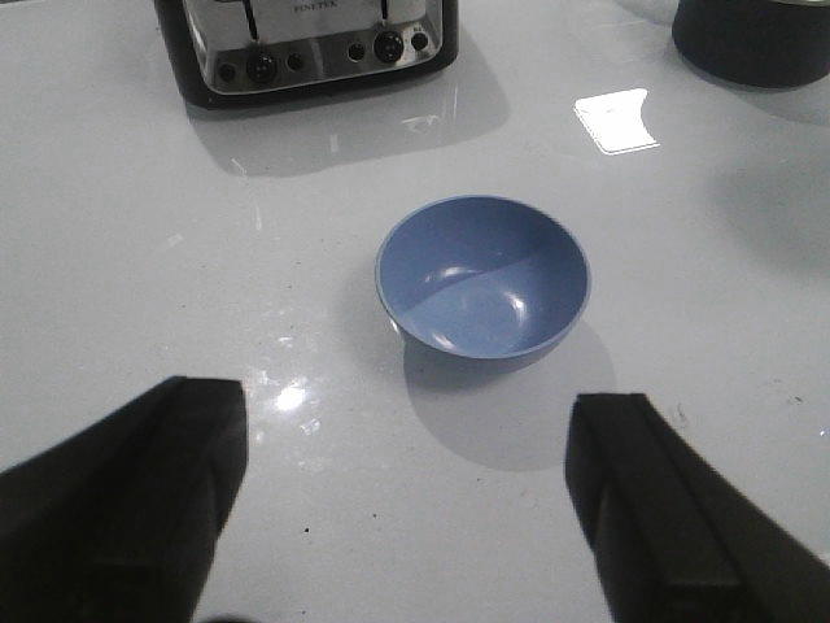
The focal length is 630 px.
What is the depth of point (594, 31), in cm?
66.9
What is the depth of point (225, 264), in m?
0.48
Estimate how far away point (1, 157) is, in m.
0.56
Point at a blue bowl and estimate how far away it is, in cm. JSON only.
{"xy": [483, 279], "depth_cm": 45.6}
